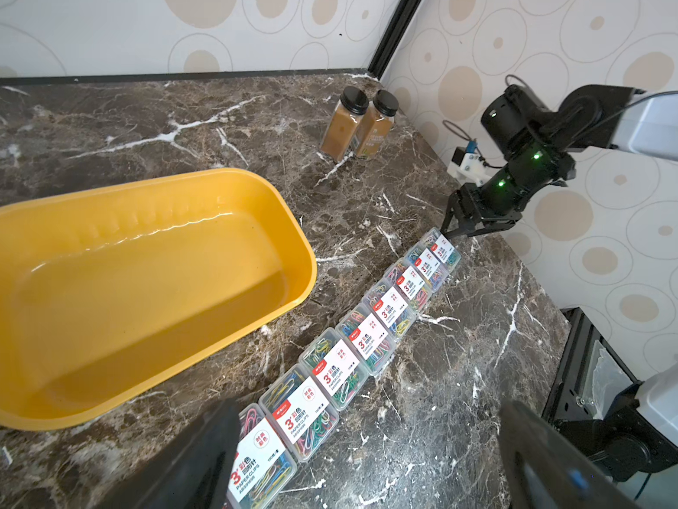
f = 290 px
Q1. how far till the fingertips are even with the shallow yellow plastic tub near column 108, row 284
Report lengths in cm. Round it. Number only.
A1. 17

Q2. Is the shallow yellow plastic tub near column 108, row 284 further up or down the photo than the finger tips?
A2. up

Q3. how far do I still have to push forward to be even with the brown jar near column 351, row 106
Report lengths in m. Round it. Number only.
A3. 0.40

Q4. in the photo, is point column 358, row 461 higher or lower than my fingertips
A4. lower

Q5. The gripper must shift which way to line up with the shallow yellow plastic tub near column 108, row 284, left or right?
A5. left

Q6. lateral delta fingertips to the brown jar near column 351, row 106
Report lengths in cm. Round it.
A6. left 2

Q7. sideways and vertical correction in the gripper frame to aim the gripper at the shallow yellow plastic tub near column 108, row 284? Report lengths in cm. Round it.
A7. left 24, down 6

